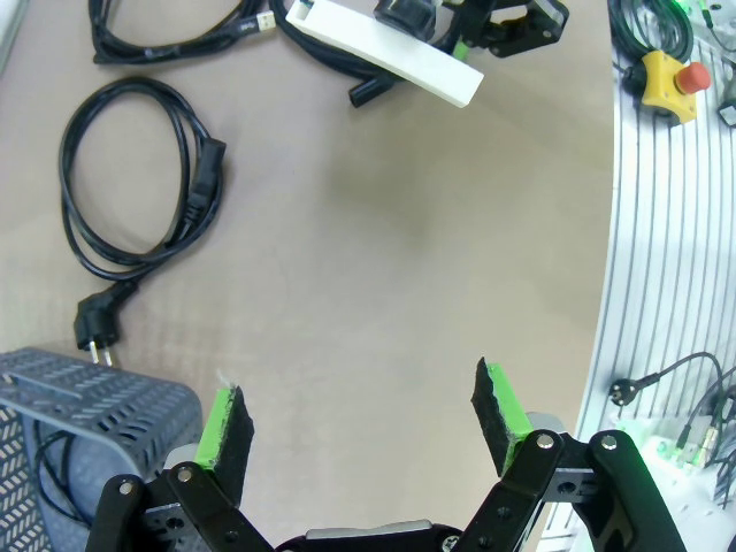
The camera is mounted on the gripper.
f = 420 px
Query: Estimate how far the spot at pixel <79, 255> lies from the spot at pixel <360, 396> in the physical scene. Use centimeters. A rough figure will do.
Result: 24 centimeters or so.
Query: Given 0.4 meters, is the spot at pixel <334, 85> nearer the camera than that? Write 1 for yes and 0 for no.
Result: 1
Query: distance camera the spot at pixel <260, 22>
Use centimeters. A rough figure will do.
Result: The depth is 26 centimeters.
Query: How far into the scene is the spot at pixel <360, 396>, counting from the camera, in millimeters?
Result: The camera is 303 millimeters from the spot at pixel <360, 396>.
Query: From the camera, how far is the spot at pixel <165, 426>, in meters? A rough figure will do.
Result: Around 0.23 meters.
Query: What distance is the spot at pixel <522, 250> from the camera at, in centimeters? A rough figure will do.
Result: Somewhere near 30 centimeters.
